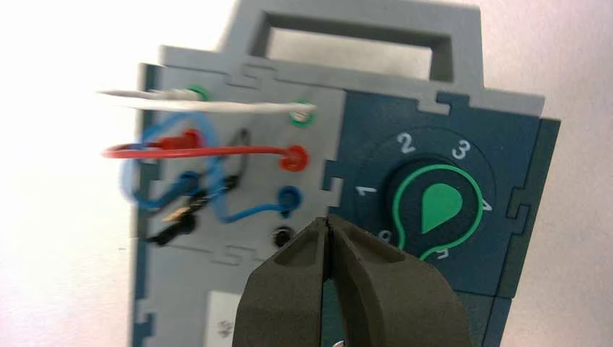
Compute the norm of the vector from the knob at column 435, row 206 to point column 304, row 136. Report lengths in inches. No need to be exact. 3 inches
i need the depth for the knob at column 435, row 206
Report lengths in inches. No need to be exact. 6 inches
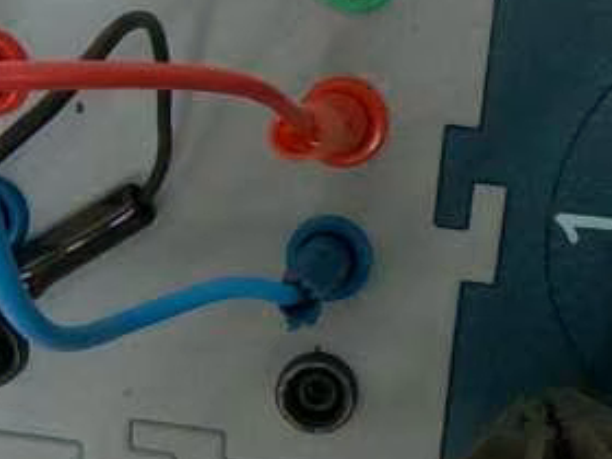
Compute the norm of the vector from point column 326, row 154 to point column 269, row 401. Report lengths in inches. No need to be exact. 2 inches
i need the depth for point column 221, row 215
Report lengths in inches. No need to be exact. 6 inches
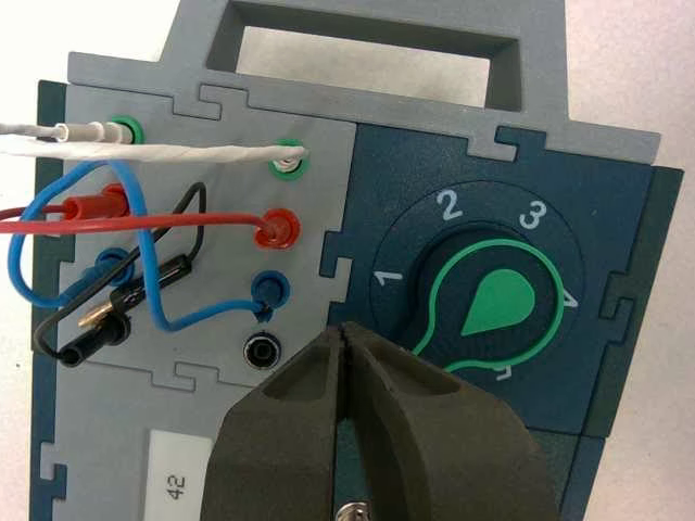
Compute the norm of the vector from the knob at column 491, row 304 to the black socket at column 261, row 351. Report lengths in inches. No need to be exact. 3 inches
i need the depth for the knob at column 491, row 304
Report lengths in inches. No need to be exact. 6 inches
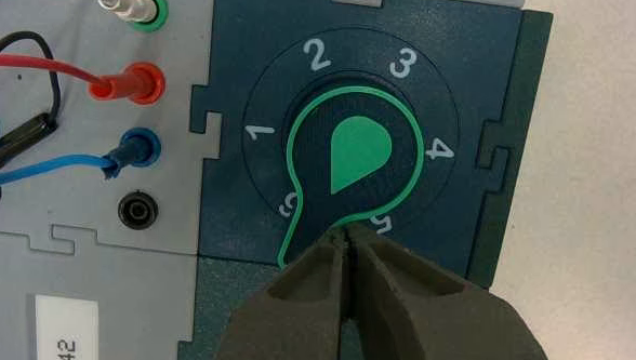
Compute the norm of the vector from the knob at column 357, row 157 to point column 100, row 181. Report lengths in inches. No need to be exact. 4 inches
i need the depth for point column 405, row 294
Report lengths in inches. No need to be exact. 4 inches
